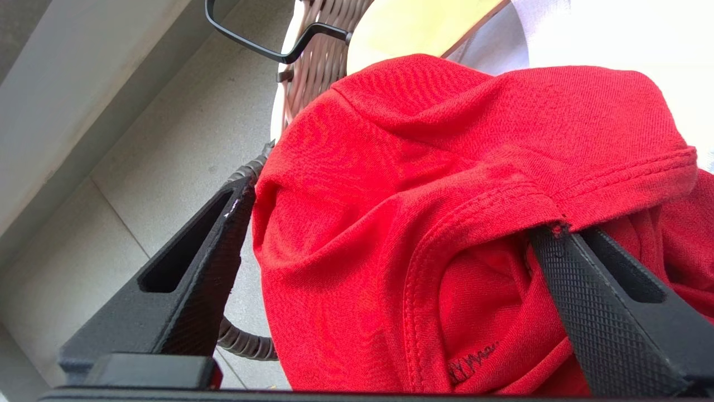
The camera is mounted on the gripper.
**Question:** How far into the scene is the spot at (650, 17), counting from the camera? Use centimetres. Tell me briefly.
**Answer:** The depth is 14.5 cm.

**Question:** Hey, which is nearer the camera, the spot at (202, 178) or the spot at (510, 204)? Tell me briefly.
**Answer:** The spot at (510, 204), it seems.

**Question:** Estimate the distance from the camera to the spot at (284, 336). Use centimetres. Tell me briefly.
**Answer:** Around 12.6 cm.

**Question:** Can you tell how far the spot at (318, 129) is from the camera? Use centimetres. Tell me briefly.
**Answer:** Close to 12.5 cm.

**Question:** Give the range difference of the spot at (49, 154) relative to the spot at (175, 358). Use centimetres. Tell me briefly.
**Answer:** by 52.0 cm

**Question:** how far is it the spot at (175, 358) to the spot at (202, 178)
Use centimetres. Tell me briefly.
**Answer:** ~62.4 cm

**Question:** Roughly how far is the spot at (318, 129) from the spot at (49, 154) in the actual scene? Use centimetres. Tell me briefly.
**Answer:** It's about 66.9 cm.

